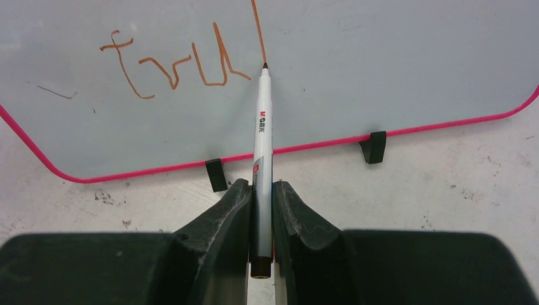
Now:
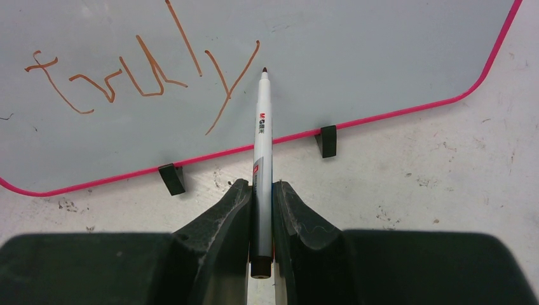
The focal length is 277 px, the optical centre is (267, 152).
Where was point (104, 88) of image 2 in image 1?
[170, 74]
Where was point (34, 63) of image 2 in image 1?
[109, 43]
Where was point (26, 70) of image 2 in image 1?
[100, 49]
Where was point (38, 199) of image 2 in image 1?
[74, 189]
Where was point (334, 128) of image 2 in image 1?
[384, 134]
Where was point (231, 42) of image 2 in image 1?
[302, 38]
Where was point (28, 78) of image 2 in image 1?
[100, 57]
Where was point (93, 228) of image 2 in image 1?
[129, 222]
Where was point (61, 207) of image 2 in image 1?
[97, 198]
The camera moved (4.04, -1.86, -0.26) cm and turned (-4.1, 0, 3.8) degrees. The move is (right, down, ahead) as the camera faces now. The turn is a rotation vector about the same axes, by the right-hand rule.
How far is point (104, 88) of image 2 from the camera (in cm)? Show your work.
Same point in image 1: (170, 74)
Lens distortion: small
With the camera's turn undone = (170, 74) rotated by (4.1, 0, -3.8) degrees = (162, 59)
Disparity in x = 162 - 104 = 58 px
Pixels from centre = 162 - 267 = -105 px
Depth = (focal length · move right - pixels from centre · move ahead) / disparity = (277 · 4.04 - (-105) · (-0.26)) / 58 = (1119.08 - 27.3) / 58 = 1091.78 / 58 = 18.8 cm
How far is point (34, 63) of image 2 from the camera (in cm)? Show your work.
Same point in image 1: (109, 43)
Lens distortion: small
With the camera's turn undone = (109, 43) rotated by (4.1, 0, -3.8) degrees = (96, 31)
Disparity in x = 96 - 34 = 62 px
Pixels from centre = 96 - 267 = -171 px
Depth = (focal length · move right - pixels from centre · move ahead) / disparity = (277 · 4.04 - (-171) · (-0.26)) / 62 = (1119.08 - 44.46) / 62 = 1074.62 / 62 = 17.3 cm
